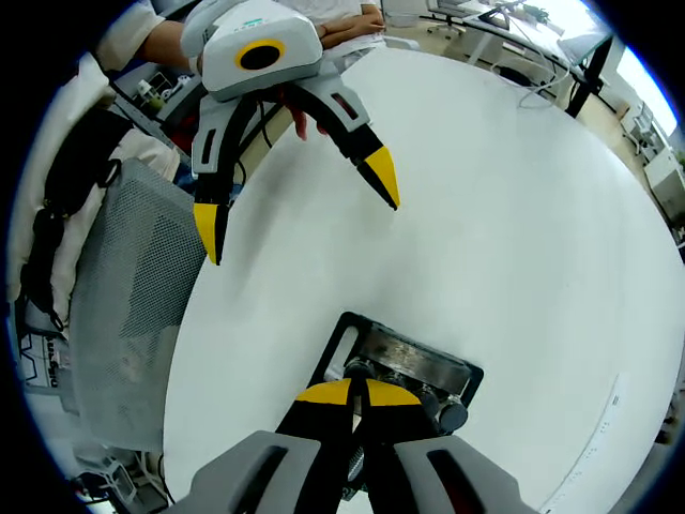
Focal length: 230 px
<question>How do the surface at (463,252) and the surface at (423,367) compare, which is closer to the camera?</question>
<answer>The surface at (423,367)</answer>
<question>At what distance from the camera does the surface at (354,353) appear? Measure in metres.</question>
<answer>About 0.182 m</answer>
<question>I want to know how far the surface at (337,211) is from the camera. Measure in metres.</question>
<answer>About 0.221 m</answer>
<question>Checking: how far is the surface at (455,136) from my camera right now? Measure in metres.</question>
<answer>About 0.223 m</answer>
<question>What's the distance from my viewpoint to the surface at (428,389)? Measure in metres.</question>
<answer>About 0.129 m</answer>
